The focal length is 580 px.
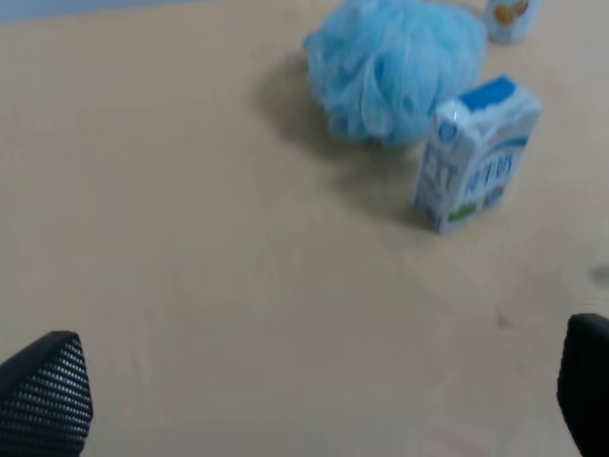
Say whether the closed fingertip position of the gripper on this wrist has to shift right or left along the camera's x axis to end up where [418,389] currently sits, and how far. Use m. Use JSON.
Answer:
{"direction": "right", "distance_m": 0.068}

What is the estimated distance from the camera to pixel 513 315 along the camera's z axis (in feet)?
1.344

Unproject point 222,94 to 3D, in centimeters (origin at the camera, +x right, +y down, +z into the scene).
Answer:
(-7.9, -12.6, 54.0)

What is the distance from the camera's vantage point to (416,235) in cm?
44.9

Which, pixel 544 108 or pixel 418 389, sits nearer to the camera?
pixel 418 389

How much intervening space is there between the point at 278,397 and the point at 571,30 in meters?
0.479

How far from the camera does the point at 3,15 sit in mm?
597

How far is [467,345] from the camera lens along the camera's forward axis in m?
0.397

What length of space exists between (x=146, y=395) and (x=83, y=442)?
27.2 cm

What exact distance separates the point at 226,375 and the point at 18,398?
297mm

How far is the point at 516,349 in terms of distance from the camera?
0.395 metres

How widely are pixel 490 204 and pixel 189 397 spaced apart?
0.265m

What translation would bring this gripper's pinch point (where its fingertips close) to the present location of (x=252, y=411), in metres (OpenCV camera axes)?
(-0.038, 0.087, 0.250)

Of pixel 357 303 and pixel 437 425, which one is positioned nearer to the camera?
pixel 437 425

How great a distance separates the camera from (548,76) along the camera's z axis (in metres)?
0.558

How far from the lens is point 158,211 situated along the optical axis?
1.512 ft

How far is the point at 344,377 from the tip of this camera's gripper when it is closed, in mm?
272

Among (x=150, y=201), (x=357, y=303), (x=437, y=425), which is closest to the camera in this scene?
(x=437, y=425)

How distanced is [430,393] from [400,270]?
0.093m

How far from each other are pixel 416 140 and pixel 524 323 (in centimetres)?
16.4

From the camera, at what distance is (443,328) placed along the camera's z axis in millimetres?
404

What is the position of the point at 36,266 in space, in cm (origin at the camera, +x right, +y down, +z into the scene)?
(-19.9, 2.6, 43.1)

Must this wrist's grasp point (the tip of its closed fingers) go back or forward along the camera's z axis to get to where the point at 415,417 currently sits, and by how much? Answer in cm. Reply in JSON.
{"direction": "forward", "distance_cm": 24.8}

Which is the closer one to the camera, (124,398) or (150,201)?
(124,398)

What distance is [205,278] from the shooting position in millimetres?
426

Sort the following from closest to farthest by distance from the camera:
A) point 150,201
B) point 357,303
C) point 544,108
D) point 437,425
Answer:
1. point 437,425
2. point 357,303
3. point 150,201
4. point 544,108

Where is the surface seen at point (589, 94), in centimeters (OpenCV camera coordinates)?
(26.1, -12.6, 54.3)
